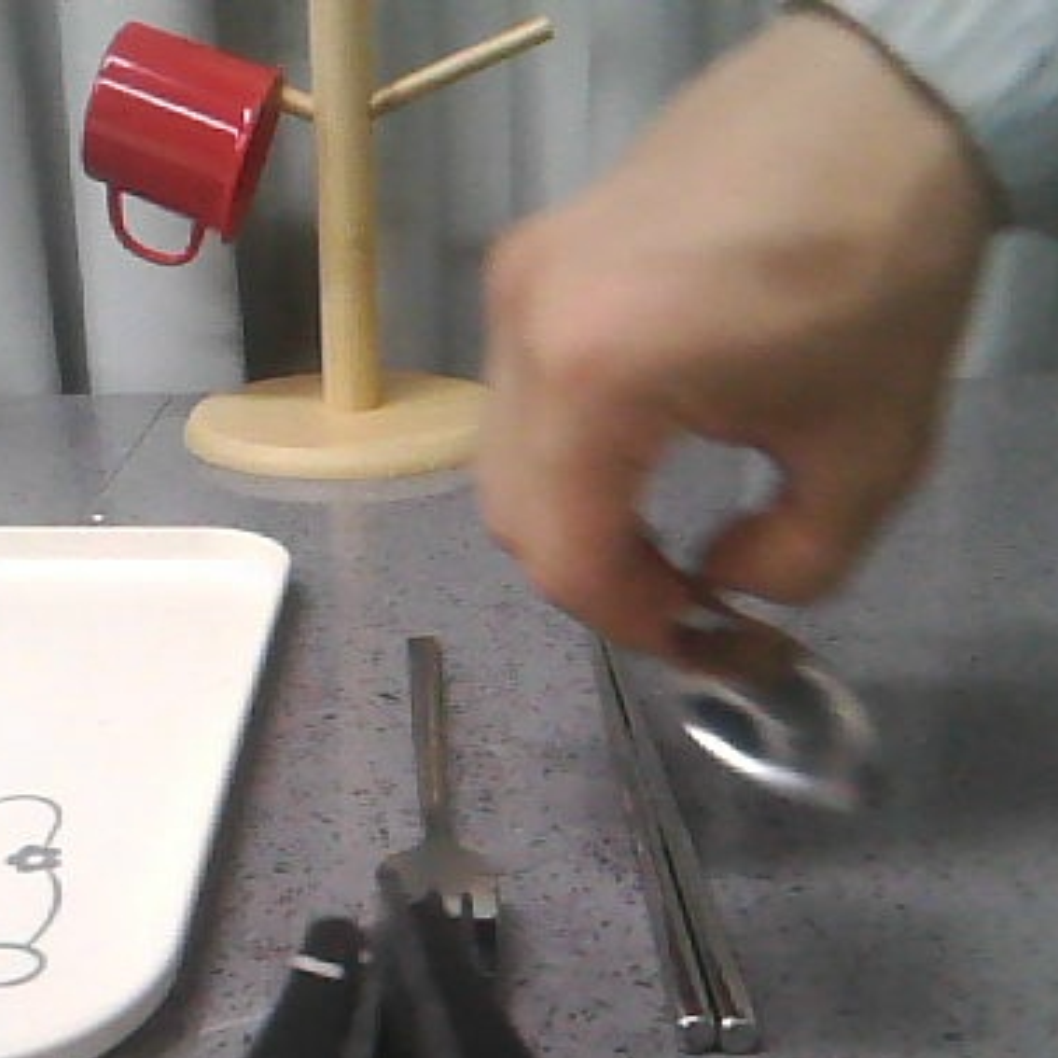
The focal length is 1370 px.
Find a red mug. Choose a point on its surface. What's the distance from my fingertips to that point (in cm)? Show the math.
Where the fingertips would meet: pixel (393, 1017), depth ≈ 11.7 cm
Red mug: pixel (183, 113), depth ≈ 56.2 cm
Ahead = object depth - fingertip depth = 56.2 - 11.7 = 44.5 cm
Right of the fingertips ≈ -7.4 cm
Down from the fingertips ≈ -24.5 cm
Distance = √(ahead² + right² + down²) = √(44.5² + (-7.4)² + (-24.5)²) = 51.3 cm
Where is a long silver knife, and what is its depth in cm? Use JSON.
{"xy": [717, 1020], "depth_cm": 24.8}
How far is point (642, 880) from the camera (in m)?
0.293
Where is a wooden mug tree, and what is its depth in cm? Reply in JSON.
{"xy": [351, 421], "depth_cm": 60.8}
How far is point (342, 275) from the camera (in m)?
0.600
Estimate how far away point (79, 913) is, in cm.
28.4
